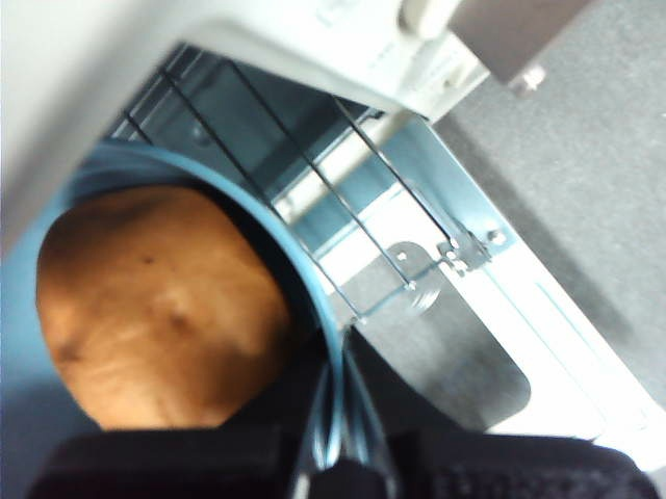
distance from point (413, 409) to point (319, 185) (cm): 14.0
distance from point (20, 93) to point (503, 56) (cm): 7.4
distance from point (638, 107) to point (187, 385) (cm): 20.8
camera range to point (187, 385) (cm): 11.1
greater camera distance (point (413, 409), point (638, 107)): point (638, 107)
